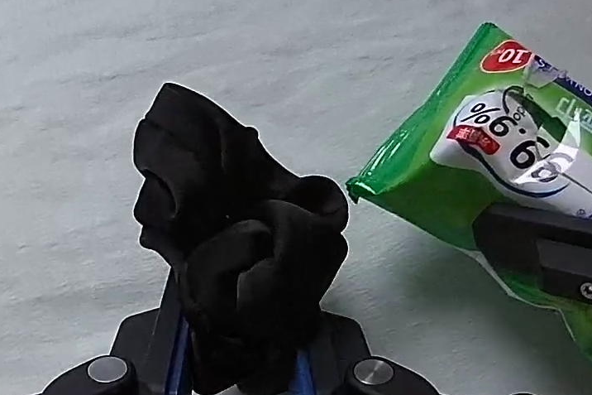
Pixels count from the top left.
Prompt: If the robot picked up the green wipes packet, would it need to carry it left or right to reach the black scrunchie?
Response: left

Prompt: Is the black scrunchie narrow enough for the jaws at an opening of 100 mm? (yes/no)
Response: yes

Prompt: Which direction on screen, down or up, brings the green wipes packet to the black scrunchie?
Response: down

